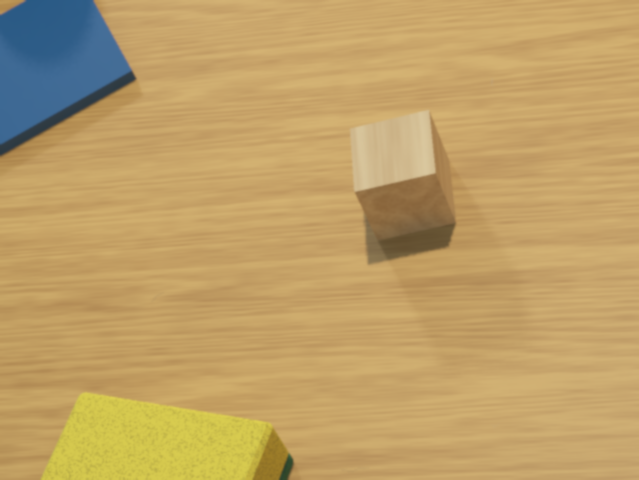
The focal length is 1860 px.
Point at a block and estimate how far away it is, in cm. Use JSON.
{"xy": [402, 175], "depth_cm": 78.6}
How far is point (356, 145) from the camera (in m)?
0.804
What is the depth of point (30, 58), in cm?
94.7
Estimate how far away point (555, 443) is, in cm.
72.9
